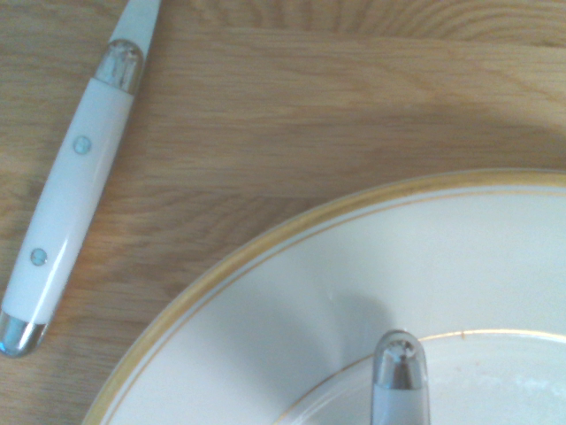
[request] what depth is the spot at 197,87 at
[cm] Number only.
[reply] 16.6
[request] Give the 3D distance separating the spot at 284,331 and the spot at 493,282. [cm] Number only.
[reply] 5.7
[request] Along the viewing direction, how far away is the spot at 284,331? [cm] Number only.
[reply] 14.5
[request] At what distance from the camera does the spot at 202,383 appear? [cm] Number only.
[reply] 14.5
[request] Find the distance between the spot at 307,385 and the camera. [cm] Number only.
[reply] 14.7
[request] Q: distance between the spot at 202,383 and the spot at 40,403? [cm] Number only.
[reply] 6.3
